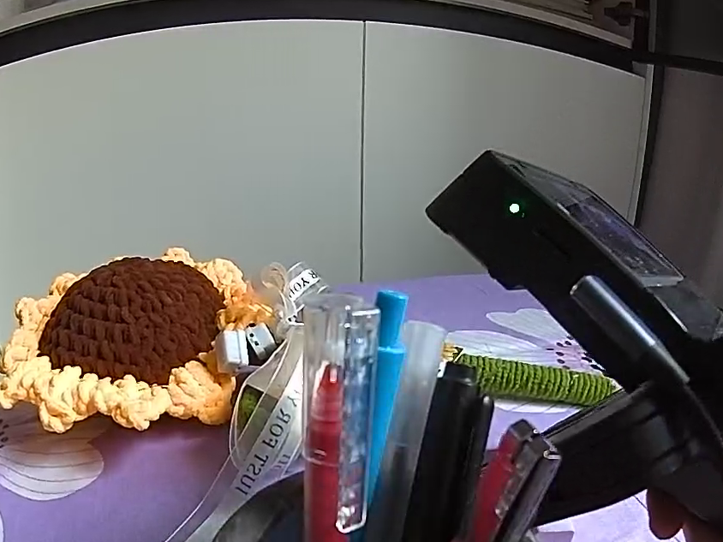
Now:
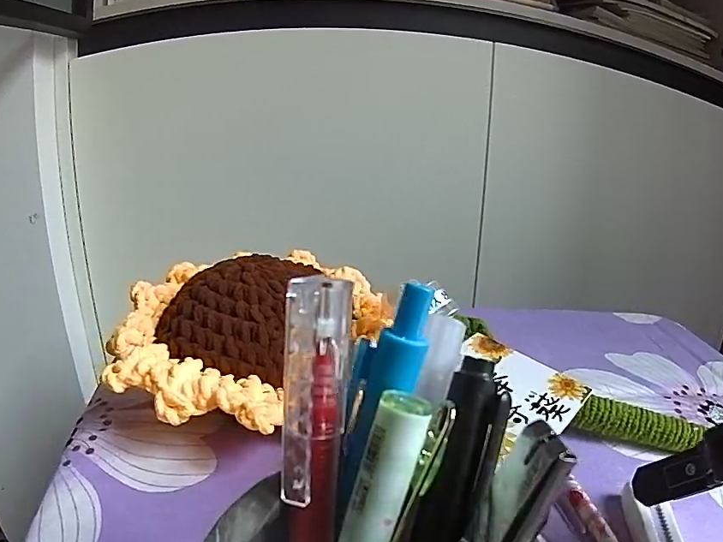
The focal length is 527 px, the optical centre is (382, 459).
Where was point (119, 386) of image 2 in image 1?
[7, 402]
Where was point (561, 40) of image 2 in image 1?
[436, 13]
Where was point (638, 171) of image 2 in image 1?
[519, 134]
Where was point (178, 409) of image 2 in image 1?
[61, 417]
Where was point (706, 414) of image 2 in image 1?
[590, 361]
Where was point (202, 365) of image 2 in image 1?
[80, 371]
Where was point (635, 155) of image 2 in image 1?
[514, 118]
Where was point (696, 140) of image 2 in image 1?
[578, 98]
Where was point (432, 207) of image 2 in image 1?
[311, 190]
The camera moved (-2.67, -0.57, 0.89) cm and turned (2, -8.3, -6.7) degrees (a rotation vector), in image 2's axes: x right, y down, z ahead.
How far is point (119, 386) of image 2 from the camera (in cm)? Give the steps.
Same point in image 1: (7, 402)
Lens distortion: too large to triangulate
Estimated depth ≈ 28.3 cm
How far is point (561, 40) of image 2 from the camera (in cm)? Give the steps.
Same point in image 1: (436, 13)
Lens distortion: too large to triangulate
Estimated depth ≈ 51.9 cm
